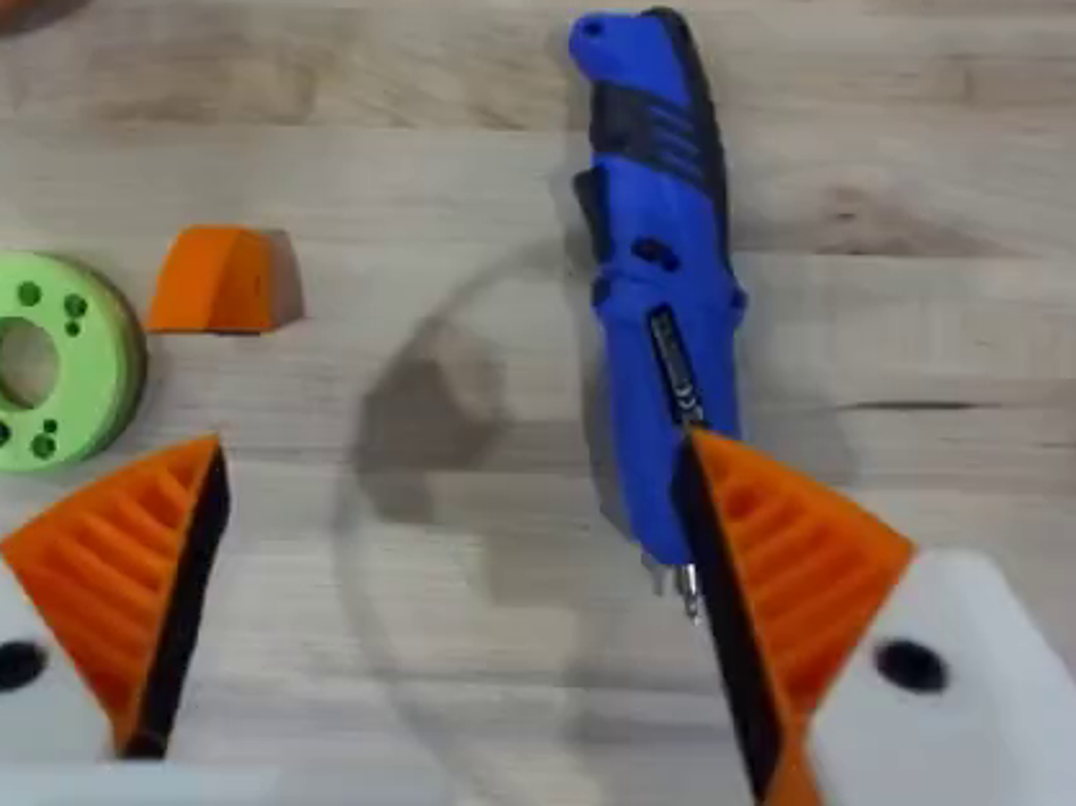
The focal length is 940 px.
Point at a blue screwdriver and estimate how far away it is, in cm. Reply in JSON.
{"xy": [657, 302], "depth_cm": 33.4}
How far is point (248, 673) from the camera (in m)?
0.398
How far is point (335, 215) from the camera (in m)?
0.380
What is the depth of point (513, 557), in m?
0.387
